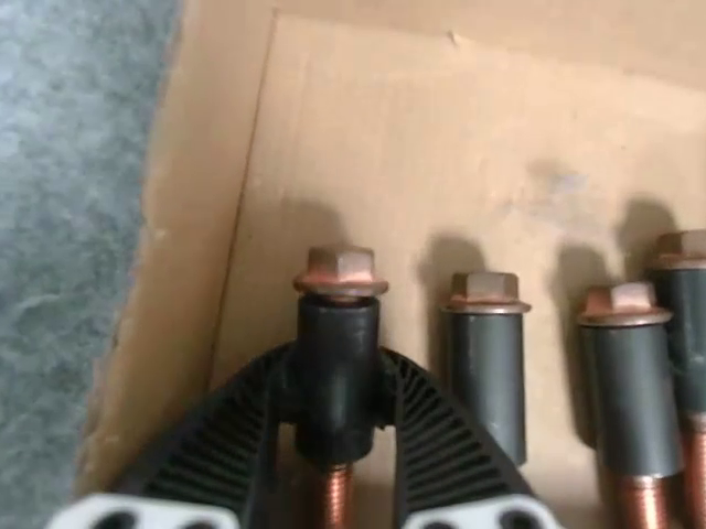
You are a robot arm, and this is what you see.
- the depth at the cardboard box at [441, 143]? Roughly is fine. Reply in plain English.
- 134 millimetres or so.
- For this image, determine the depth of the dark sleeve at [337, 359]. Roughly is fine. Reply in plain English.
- 99 millimetres.
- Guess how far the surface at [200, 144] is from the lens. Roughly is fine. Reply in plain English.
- 99 millimetres from the camera.
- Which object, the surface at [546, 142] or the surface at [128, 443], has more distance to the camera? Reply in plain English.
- I'd go with the surface at [546, 142].
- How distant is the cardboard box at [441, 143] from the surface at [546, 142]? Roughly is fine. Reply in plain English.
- Roughly 29 millimetres in a straight line.
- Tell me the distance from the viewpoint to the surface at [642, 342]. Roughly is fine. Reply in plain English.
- Maybe 115 millimetres.
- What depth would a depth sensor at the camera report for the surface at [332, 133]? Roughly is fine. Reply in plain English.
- Roughly 133 millimetres.
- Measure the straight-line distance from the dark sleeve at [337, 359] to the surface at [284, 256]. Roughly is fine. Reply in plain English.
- Best guess: 40 millimetres.
